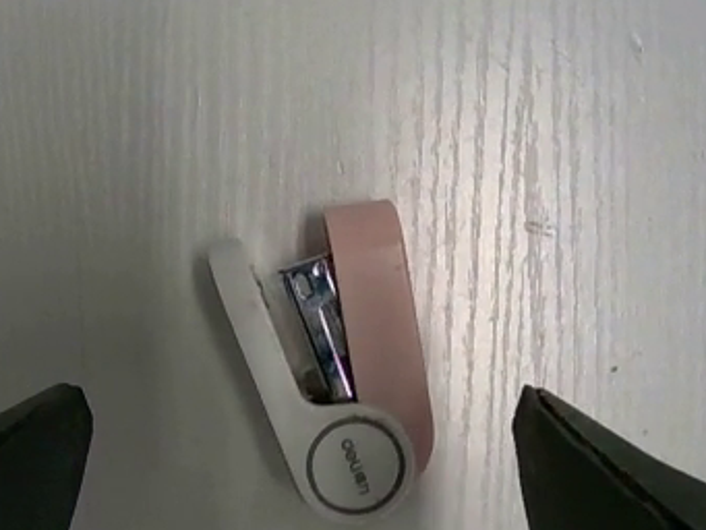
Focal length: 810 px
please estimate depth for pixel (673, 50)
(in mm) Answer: 198mm
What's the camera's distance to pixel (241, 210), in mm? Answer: 191mm
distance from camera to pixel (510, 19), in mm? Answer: 194mm
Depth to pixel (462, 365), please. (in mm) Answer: 196mm
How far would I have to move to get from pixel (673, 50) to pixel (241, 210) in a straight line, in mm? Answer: 110mm
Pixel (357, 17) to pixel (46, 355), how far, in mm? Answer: 107mm
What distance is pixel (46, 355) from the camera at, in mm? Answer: 188mm
